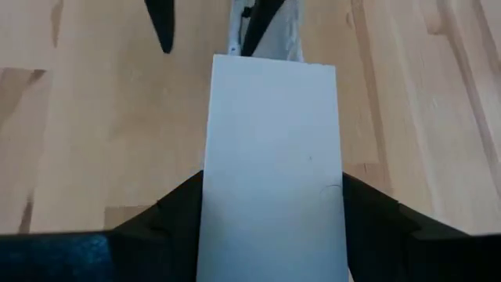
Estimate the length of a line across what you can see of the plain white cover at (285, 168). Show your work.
Real size ≈ 4.8 cm
Opposite edges: (204, 168), (340, 168)
Size in pixels = 340 - 204 = 136 px
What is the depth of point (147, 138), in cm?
18.9
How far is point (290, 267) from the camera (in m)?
0.080
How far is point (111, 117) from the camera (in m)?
0.188
